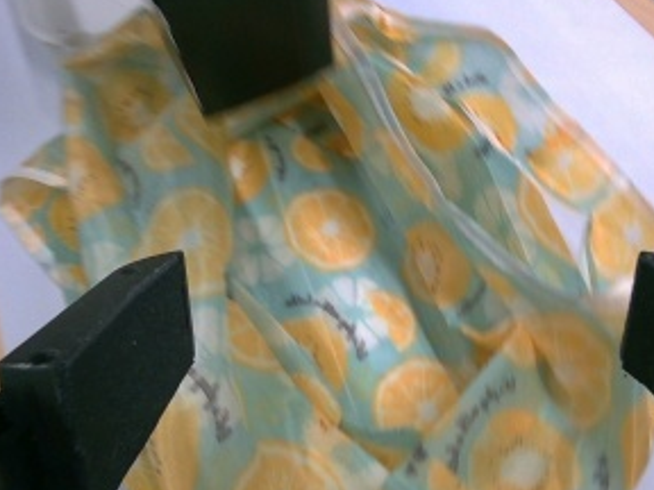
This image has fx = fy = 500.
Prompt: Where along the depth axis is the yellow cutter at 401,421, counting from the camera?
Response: There isn't a yellow cutter in this view.

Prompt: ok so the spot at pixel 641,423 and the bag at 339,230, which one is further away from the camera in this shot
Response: I think the bag at 339,230.

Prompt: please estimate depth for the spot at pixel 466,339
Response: It's 9.1 inches away.

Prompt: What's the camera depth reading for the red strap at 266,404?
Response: I can't find the red strap in this picture.

